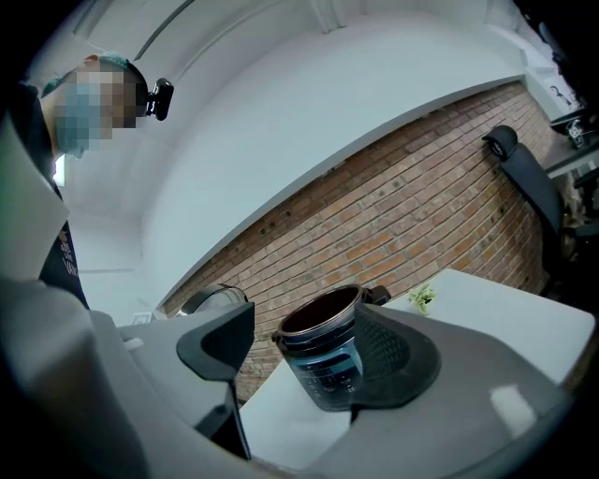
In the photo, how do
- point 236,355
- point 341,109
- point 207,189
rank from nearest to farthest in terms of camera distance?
point 236,355 → point 341,109 → point 207,189

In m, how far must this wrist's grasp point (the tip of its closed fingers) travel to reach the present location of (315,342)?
0.15

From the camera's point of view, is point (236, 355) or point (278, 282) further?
point (278, 282)

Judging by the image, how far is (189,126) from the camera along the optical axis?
1003mm

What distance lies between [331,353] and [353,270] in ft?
1.58

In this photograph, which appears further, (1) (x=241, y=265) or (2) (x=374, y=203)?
(1) (x=241, y=265)

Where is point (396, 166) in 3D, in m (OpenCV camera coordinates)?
(0.454, -0.341, 0.563)

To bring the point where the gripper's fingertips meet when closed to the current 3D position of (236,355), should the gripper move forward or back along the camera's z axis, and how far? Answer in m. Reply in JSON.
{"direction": "back", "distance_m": 0.046}

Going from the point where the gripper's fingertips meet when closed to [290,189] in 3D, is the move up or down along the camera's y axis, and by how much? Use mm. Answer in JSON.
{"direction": "up", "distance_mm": 281}

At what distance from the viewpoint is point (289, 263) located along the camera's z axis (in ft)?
2.45

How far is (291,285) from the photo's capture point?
0.73 metres

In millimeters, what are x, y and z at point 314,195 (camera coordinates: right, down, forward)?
(68, -212, 711)

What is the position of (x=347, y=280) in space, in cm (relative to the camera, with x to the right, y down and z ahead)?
(21.5, 20.3, 63.0)

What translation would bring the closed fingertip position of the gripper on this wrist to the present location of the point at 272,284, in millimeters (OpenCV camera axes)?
(-159, 222, 672)

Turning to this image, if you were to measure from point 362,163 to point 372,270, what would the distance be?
0.52 m

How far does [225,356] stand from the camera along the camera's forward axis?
52 millimetres

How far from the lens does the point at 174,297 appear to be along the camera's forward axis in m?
1.31

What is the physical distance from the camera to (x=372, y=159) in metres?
0.61

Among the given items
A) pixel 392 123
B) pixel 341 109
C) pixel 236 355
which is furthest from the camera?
pixel 341 109

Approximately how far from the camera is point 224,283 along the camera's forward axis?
3.082 feet

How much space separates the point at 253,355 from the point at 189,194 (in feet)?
4.34

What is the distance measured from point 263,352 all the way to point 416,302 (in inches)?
37.72

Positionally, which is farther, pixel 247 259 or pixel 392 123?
pixel 247 259

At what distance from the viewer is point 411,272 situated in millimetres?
524

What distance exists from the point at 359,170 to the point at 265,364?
1346mm

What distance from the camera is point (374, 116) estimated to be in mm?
473

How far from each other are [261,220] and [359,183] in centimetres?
57.9
